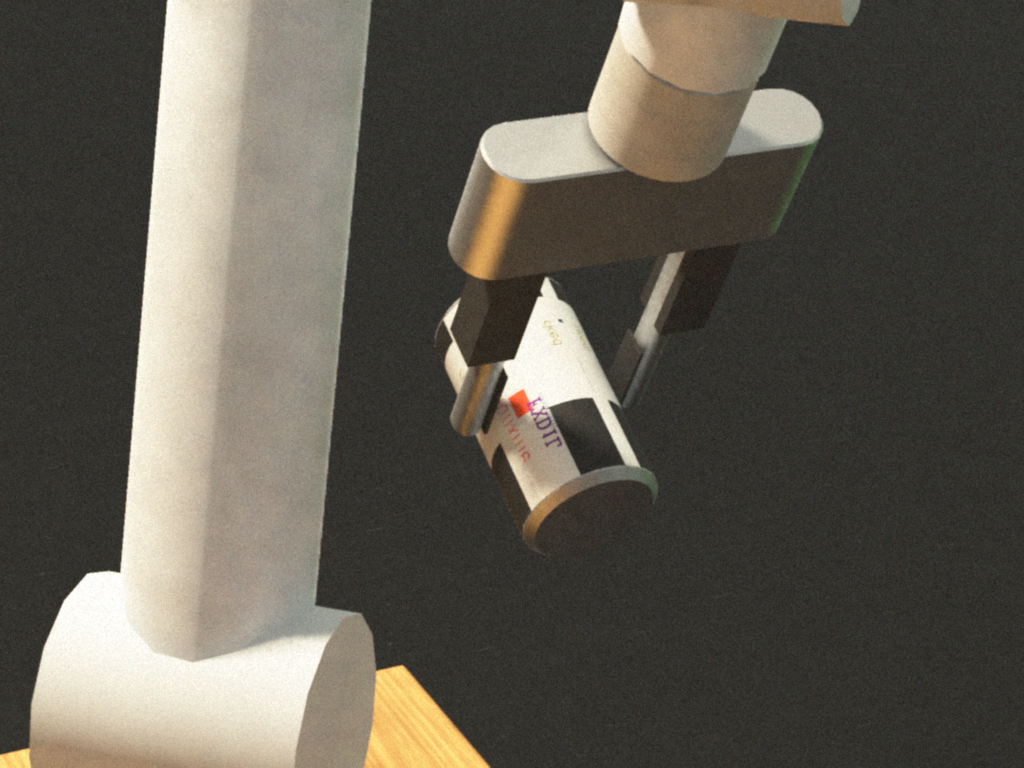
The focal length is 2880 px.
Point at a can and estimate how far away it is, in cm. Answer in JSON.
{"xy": [560, 436], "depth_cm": 128.9}
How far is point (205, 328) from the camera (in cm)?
88.3
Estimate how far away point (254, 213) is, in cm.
87.6
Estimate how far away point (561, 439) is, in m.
1.29
